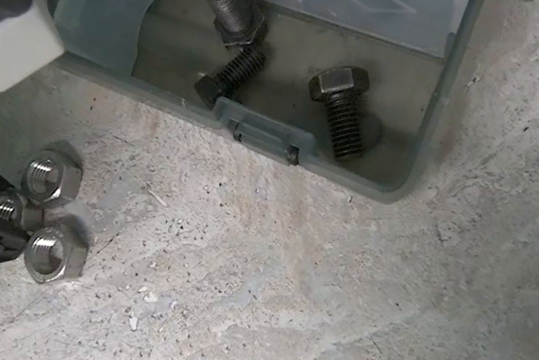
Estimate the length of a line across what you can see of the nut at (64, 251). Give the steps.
Real span ~ 2.9 cm
Edge pixels: (24, 259), (88, 247)
Span in pixels = sqrt((88 - 24)**2 + (259 - 247)**2) = 65 px
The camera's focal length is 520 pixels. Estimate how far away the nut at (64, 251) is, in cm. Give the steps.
Distance = focal length * real span / span in pixels = 520 * 2.9 / 65 = 23.2 cm
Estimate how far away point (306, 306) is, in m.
0.21
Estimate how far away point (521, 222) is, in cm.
20.2
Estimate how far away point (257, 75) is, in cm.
23.6
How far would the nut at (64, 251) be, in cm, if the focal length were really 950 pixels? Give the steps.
Distance = focal length * real span / span in pixels = 950 * 2.9 / 65 = 42.4 cm
